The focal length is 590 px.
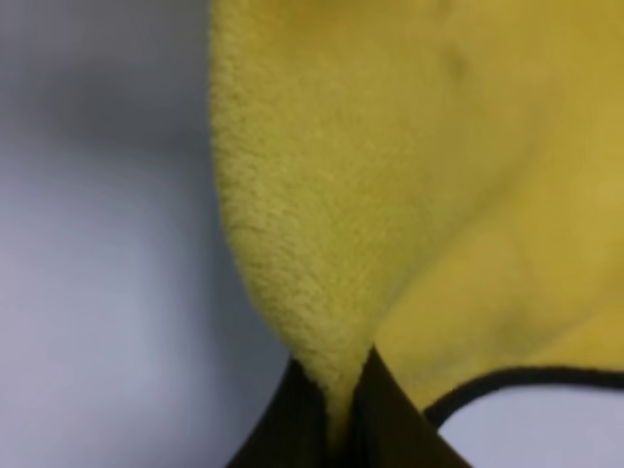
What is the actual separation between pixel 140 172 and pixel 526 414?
19.1 centimetres

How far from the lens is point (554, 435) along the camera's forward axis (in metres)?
0.265

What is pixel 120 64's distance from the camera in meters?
0.210

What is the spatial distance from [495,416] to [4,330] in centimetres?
20.0

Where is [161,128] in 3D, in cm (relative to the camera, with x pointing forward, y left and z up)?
(21.1, 5.4, 3.8)

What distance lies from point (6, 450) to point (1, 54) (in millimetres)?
143

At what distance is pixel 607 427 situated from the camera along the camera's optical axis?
26.6 centimetres

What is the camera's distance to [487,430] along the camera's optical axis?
0.260 meters

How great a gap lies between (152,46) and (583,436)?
24.1cm

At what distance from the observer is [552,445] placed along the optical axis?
0.265m

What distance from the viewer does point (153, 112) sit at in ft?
0.690

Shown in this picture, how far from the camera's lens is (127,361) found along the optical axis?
8.78 inches

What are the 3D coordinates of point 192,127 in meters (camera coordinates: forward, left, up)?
(0.212, 0.043, 0.038)

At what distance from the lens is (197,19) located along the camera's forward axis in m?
0.207

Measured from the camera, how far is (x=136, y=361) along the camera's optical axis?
8.80 inches

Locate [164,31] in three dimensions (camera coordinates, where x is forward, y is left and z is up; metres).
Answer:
(0.208, 0.052, 0.070)
